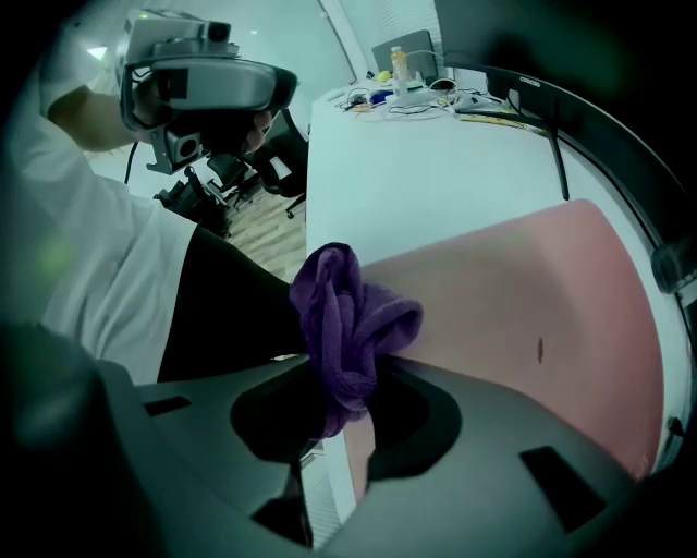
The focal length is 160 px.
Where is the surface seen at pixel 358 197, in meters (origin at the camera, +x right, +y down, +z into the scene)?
(0.012, -0.114, 0.234)

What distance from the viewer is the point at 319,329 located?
0.291 ft

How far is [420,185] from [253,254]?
181.0 centimetres

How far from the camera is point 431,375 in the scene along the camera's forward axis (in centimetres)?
6.3

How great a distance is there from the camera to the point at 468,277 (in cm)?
13.6

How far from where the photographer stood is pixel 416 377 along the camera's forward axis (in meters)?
0.063

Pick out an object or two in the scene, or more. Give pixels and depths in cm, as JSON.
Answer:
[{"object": "bunched purple cloth", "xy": [349, 316], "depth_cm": 9.4}]

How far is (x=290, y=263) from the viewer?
1327mm

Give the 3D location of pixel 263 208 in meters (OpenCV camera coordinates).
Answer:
(-1.154, -0.855, 1.931)

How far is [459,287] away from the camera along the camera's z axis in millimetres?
136

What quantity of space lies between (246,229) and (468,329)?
7.774 ft

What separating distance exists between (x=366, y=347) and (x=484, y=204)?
20.8 cm

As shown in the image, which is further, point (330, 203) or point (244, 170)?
point (244, 170)

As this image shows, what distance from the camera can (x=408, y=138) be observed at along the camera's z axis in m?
0.262

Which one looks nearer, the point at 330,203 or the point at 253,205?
the point at 330,203

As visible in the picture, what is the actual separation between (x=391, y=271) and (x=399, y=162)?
0.200 m

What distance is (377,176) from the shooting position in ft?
0.794
